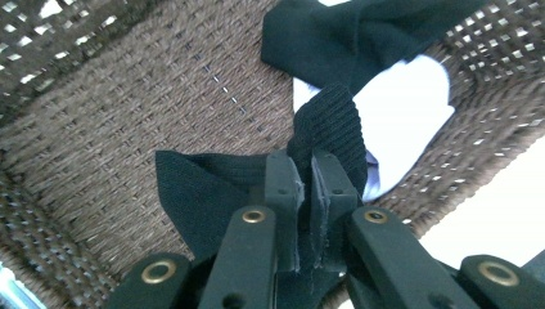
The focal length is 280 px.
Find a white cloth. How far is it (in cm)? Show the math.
Position in the image: (405, 111)
Edge pixels: (360, 90), (422, 152)
Span in pixels = sqrt((422 - 360)^2 + (152 - 90)^2) = 88 px
True span ≈ 6.9 cm
Distance = focal length * true span / span in pixels = 280 * 6.9 / 88 = 22.0 cm
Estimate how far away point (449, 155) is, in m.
0.201
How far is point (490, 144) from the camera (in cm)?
17.7
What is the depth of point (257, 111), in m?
0.256
